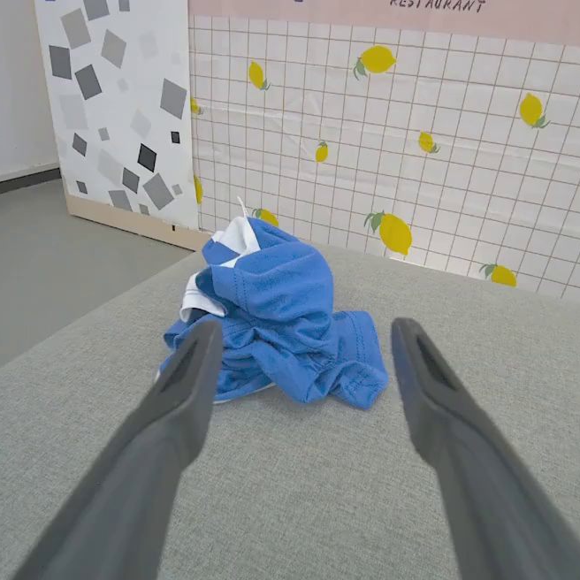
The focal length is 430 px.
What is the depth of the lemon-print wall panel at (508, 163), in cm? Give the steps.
Physical size ≈ 42.2 cm
Edge pixels: (493, 264), (528, 43)
Apparent size = √((528 - 493)² + (264 - 43)²) = 224 px
Distance from the camera = focal length × physical size / apparent size = 430 × 42.2 / 224 = 81.0 cm
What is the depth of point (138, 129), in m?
1.199
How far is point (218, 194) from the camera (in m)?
1.182
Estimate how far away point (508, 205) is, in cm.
88.0
